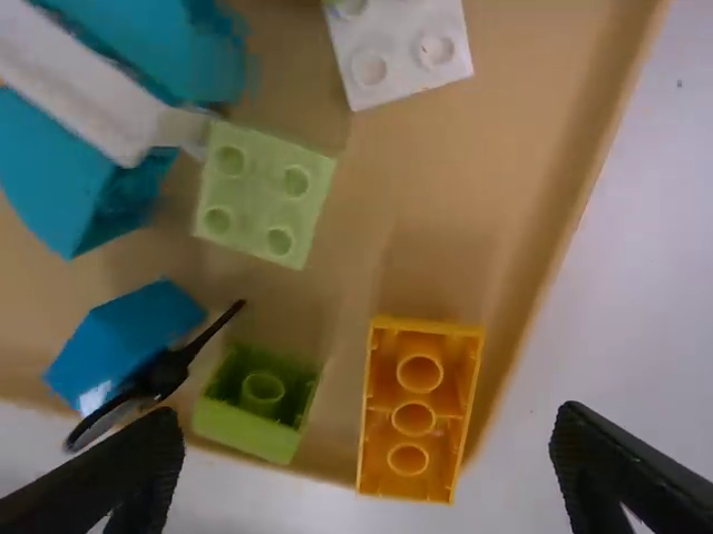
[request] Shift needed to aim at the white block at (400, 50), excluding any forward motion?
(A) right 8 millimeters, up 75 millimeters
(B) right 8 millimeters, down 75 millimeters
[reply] A
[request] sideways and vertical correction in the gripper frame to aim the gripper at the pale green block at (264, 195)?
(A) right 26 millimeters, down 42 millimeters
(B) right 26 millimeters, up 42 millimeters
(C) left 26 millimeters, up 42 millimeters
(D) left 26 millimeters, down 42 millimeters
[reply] C
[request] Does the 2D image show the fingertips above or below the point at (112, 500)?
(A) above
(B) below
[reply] A
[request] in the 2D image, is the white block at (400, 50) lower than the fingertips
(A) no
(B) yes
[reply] A
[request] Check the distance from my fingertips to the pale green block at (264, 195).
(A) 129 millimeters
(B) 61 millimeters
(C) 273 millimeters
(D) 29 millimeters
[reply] B
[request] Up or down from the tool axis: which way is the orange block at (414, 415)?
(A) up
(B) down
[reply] B
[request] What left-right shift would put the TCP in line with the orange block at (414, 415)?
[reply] Right 14 millimeters
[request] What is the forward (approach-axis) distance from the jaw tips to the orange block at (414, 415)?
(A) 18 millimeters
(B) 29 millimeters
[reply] B
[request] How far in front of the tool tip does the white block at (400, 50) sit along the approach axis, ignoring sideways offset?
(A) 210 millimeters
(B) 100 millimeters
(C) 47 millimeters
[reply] C
